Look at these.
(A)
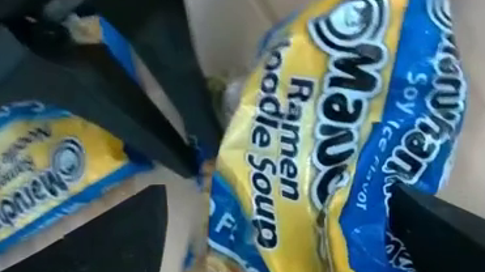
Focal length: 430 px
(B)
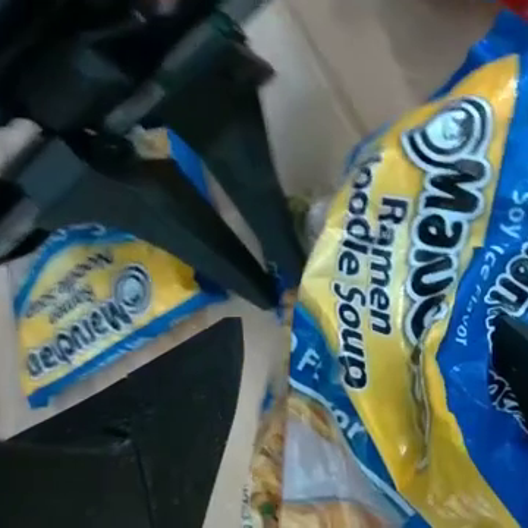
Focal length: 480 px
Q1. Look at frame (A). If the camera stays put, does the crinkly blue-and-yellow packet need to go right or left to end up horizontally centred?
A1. Left.

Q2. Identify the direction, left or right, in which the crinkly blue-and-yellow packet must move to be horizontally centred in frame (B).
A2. Left.

